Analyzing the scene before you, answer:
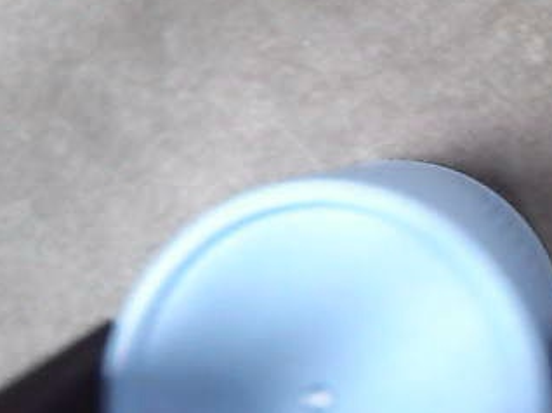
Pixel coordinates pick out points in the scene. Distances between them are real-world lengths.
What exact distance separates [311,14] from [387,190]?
123 mm

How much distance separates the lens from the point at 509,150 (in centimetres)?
19.7

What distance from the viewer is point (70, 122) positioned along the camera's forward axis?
0.23m

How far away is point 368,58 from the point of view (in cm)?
20.6

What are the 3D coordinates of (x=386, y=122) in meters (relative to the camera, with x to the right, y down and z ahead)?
(0.029, -0.022, 0.205)

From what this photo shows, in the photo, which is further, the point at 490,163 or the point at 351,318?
the point at 490,163

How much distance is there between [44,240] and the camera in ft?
0.74

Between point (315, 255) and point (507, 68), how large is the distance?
12.1 centimetres

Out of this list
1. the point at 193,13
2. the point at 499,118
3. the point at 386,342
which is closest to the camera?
the point at 386,342

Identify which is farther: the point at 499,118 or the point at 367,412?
the point at 499,118

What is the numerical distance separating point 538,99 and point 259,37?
3.02 inches

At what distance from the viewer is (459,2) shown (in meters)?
0.20

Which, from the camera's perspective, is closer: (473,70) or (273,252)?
(273,252)

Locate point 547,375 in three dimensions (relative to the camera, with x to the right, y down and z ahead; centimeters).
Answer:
(3.2, 2.0, 9.2)

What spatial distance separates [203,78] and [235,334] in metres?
0.13

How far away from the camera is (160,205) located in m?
0.22

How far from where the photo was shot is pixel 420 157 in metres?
0.20

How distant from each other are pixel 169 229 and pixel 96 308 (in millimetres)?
29

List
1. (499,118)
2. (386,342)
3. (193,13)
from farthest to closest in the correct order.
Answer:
1. (193,13)
2. (499,118)
3. (386,342)

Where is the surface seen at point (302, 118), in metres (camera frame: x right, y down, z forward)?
(0.007, -0.024, 0.210)

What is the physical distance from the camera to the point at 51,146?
226mm

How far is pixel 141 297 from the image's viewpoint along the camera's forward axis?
10.5 cm

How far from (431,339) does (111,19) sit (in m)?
0.16
